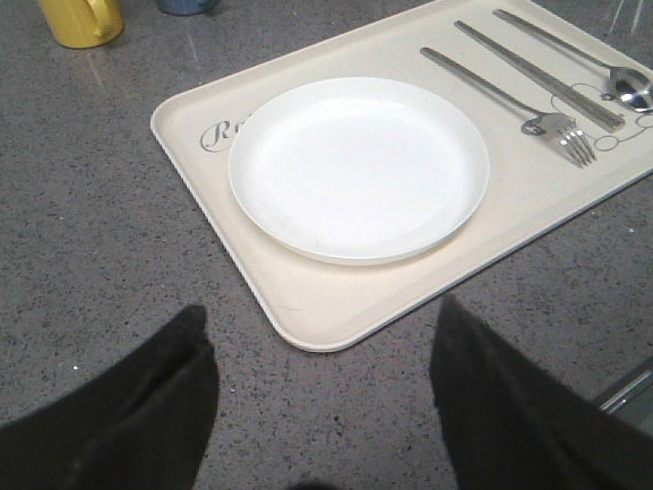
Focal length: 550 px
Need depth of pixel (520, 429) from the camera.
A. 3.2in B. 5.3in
A
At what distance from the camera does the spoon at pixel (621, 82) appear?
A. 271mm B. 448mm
B
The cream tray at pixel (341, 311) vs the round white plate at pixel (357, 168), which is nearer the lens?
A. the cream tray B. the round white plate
A
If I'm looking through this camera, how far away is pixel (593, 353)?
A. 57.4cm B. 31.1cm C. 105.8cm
B
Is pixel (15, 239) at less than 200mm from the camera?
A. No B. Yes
A
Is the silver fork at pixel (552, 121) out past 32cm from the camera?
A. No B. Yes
B
